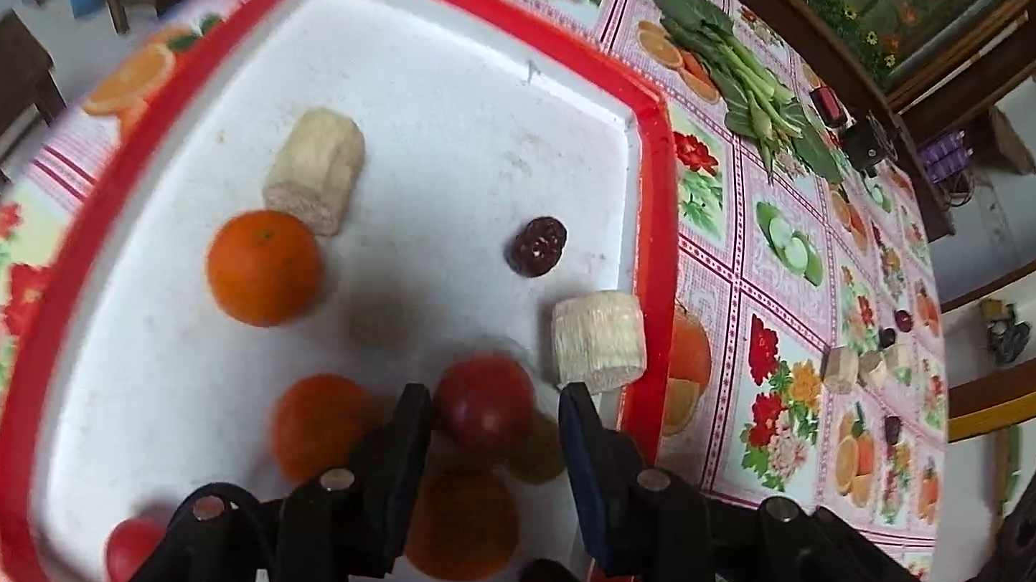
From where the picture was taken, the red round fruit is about 12.6 centimeters away.
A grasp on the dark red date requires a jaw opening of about 2.6 centimeters.
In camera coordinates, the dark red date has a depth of 15.9 centimeters.
